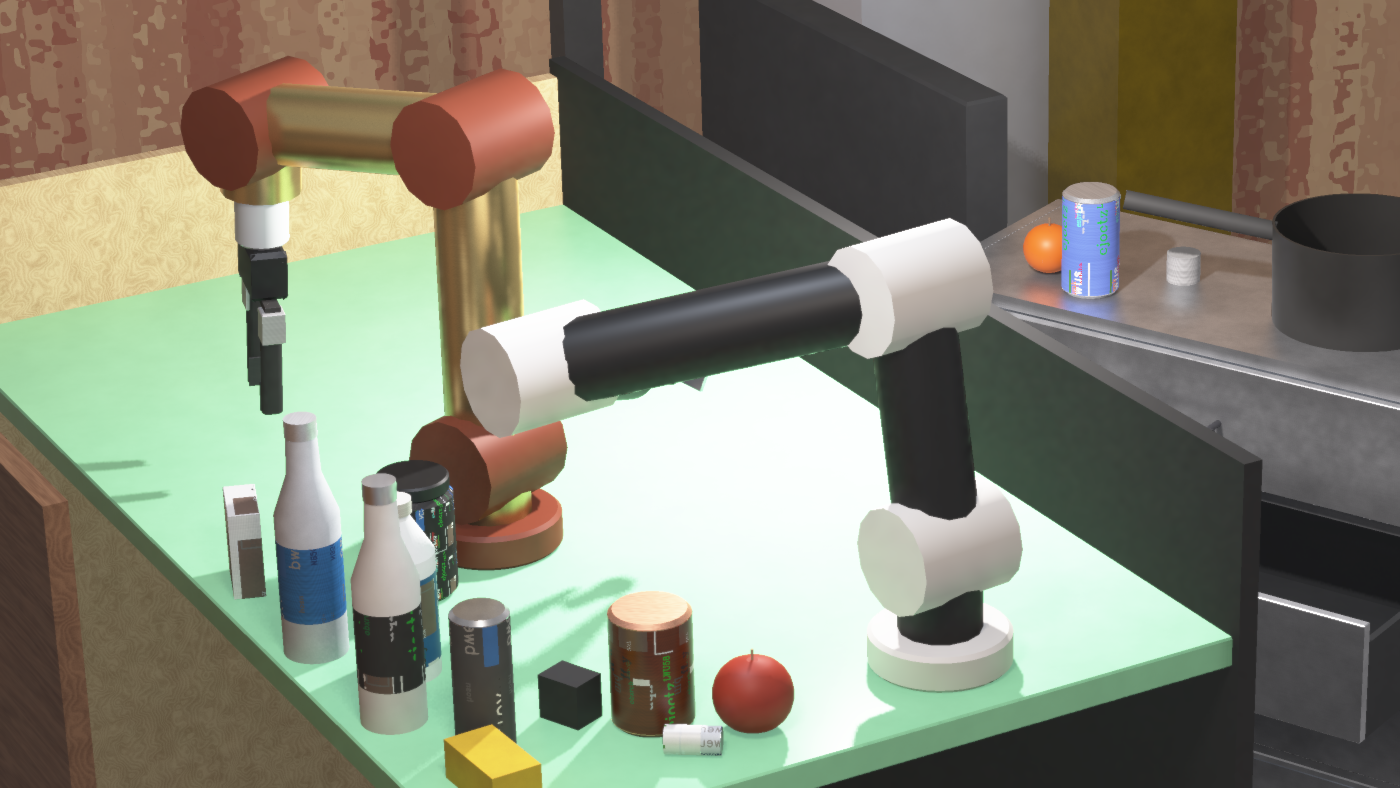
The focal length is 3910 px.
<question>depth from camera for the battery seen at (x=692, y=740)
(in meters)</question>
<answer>3.36 meters</answer>
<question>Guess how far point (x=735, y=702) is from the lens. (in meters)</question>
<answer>3.37 meters</answer>
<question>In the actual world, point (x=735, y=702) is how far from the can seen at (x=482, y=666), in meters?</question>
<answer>0.22 meters</answer>
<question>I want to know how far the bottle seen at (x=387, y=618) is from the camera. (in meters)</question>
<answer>3.38 meters</answer>
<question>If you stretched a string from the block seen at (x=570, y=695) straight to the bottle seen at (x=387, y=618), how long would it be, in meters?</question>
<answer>0.17 meters</answer>
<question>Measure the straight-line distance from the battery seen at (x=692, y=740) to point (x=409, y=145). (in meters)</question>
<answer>0.63 meters</answer>
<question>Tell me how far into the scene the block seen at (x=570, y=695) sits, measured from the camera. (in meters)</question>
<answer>3.41 meters</answer>
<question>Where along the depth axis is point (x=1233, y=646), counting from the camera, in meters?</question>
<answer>3.56 meters</answer>
